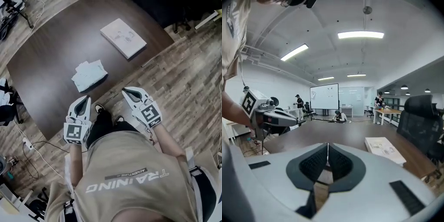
Q: distance between pixel [341, 82] and pixel [362, 115], in m?
Answer: 3.16
Give me the depth of pixel [372, 100]. Report lengths in m.
Answer: 4.95
Now find how far pixel [372, 100] is from pixel [347, 78]. Report lengths in m.
Answer: 2.73
Depth estimate for pixel [367, 57], please. Report lengths in m.
Answer: 2.97
Would you say pixel [362, 115] lies more than 9 meters from where the camera is? Answer yes or no.
Answer: no
